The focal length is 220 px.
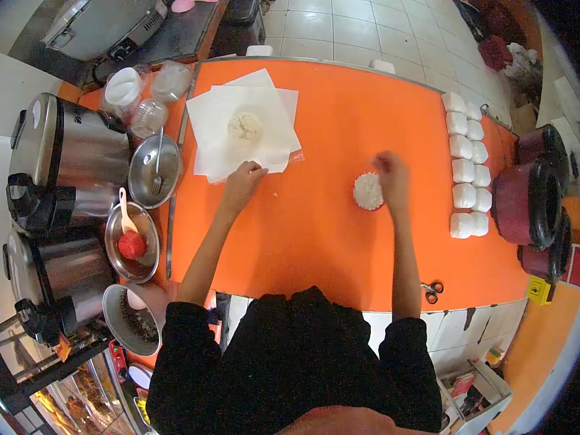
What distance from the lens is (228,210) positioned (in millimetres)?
438

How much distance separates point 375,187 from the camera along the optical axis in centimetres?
48.5

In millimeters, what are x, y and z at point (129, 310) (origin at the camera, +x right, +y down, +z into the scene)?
(-536, 322, 562)

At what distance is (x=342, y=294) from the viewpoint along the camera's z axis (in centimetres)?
56.1

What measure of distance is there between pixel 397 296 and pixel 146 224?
70.2cm

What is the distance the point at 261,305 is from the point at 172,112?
58.2cm

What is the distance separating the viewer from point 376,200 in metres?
0.489

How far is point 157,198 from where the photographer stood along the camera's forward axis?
1.833 feet

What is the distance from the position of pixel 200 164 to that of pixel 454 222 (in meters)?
0.721

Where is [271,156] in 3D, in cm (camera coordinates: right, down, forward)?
(-4.3, -14.7, 52.7)

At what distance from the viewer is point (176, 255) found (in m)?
0.570

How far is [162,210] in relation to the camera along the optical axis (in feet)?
1.849

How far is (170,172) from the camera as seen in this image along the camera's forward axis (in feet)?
1.845

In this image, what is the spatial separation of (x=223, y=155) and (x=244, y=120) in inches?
4.10

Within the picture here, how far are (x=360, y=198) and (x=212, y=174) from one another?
1.198 ft

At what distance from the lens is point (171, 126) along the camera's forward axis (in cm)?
54.7

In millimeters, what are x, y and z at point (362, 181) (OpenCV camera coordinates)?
(167, -81, 485)
